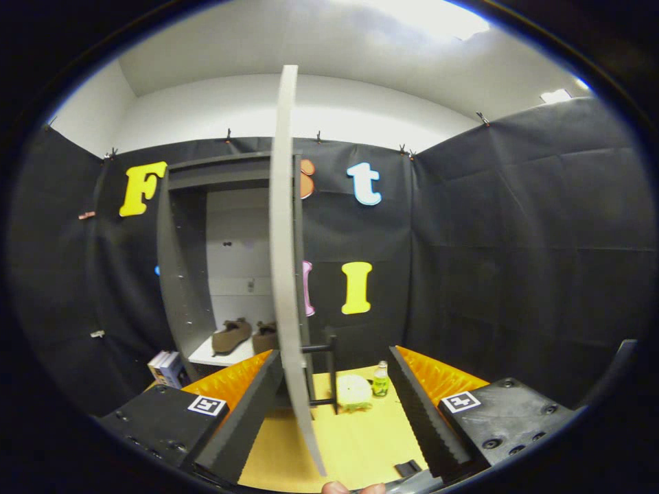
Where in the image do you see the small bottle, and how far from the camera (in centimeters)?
[380,379], 54.9 centimeters

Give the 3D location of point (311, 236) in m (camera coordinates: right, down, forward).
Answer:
(-0.086, -0.060, 1.098)

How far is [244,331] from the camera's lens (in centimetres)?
68.5

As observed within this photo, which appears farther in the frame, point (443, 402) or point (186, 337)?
point (186, 337)

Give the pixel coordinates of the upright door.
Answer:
(283, 274)

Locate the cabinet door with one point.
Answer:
[283,240]

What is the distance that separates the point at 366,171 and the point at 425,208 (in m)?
0.419

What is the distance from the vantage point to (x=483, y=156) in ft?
2.435

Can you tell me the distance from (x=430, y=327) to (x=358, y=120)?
5.098ft

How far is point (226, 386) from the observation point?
0.085 meters

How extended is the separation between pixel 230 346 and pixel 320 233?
0.732 meters

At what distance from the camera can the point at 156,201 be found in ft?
2.617

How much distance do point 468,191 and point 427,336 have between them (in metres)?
0.946

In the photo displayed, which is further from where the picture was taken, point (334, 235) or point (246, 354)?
point (334, 235)

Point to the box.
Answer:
[169, 368]

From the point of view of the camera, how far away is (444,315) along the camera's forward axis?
101.7 cm

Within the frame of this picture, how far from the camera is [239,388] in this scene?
8.7 centimetres

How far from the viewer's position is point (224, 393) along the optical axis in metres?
0.079

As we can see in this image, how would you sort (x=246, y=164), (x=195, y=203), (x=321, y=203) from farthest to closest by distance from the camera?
1. (x=321, y=203)
2. (x=195, y=203)
3. (x=246, y=164)

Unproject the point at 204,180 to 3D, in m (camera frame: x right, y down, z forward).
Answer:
(-0.322, -0.199, 0.497)

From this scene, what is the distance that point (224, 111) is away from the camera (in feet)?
3.158
